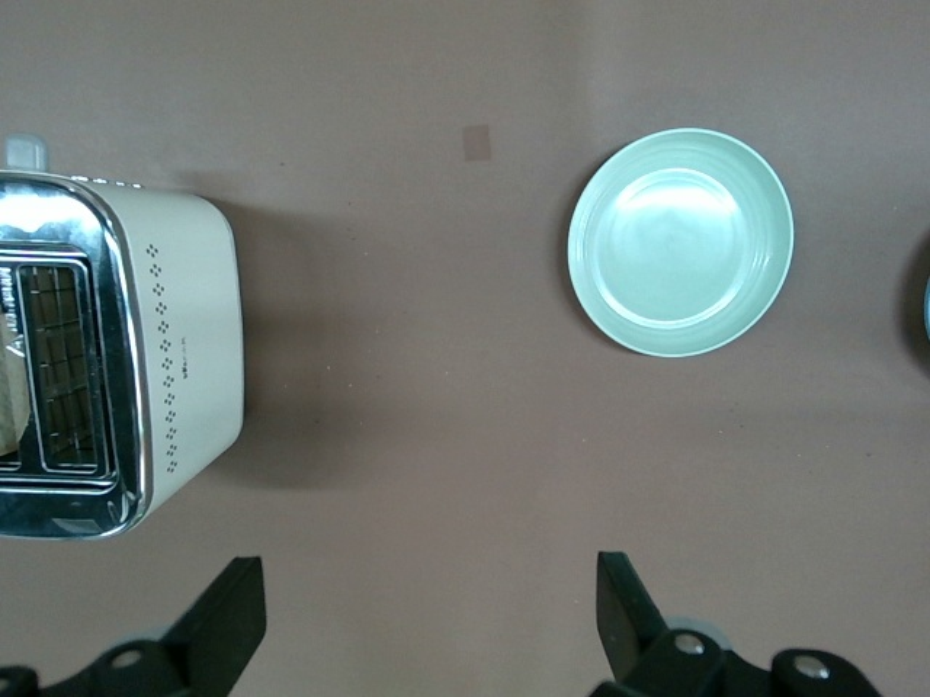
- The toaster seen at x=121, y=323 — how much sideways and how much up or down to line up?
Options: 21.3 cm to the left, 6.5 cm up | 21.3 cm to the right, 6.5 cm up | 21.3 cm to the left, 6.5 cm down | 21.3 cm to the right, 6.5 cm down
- 21.3 cm to the left, 6.5 cm up
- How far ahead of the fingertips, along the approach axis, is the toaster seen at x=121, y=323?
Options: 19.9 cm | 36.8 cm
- 19.9 cm
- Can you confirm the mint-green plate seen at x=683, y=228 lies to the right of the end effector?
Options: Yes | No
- Yes
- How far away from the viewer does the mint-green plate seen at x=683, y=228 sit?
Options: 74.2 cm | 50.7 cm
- 50.7 cm
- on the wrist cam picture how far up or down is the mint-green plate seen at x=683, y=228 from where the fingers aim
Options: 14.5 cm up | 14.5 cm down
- 14.5 cm up
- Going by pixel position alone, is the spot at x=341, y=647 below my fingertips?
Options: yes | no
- yes
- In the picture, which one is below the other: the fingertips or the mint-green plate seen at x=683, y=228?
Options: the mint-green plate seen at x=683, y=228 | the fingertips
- the fingertips
